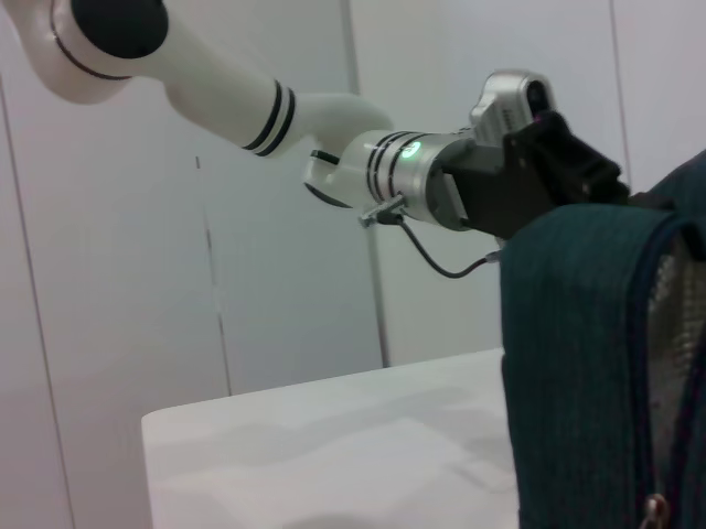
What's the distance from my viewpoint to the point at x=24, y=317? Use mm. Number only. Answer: 1285
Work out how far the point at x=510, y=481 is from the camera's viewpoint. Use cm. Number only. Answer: 46.5
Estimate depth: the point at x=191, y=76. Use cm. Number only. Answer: 40.9
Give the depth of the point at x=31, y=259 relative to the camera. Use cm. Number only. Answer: 127.2
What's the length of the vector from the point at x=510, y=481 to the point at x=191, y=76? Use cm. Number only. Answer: 34.0
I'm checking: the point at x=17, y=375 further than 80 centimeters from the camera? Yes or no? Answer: Yes
